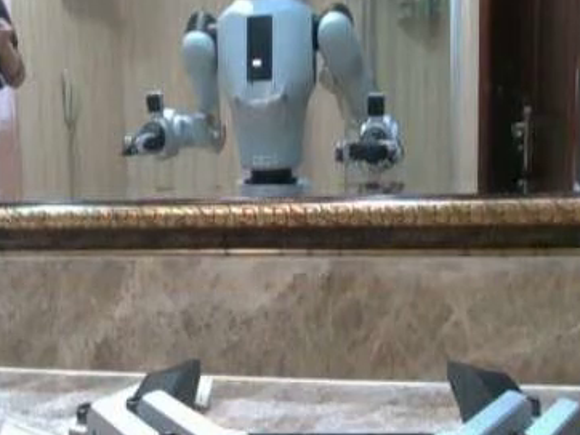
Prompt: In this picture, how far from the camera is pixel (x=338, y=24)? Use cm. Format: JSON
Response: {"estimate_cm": 146.3}

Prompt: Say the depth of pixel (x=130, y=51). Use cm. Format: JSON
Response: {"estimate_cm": 305.4}

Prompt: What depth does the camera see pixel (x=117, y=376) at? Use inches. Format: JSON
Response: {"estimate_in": 27.9}

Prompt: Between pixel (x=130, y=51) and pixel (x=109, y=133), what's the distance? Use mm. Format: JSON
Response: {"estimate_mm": 404}

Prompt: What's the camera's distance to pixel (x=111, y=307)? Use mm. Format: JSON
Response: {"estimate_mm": 710}

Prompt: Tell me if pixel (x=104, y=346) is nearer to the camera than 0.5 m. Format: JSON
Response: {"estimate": false}

